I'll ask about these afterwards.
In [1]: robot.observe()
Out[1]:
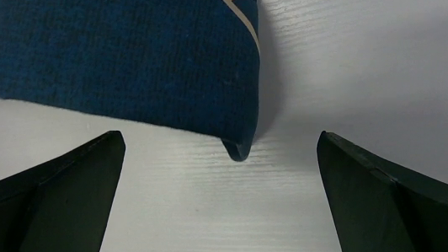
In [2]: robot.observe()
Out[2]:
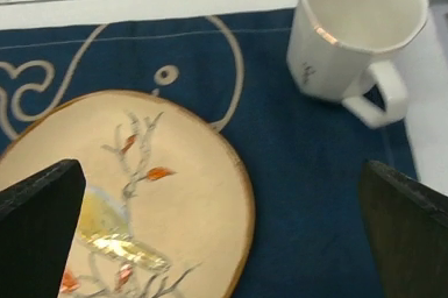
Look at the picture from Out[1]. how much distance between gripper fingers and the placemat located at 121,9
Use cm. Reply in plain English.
The gap is 7.2 cm.
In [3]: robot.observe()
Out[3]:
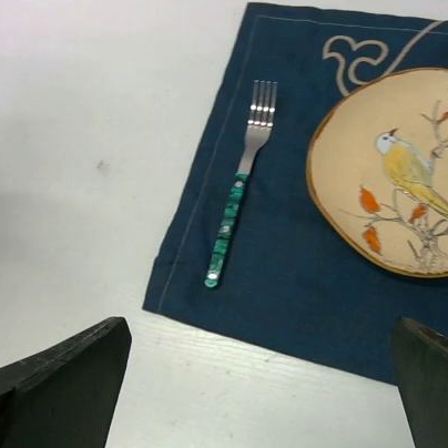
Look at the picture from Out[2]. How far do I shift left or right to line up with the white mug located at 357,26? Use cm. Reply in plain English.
Roughly 10.2 cm right for the white mug located at 357,26.
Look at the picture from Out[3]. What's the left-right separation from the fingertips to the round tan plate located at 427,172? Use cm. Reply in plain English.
15.1 cm right, approximately.
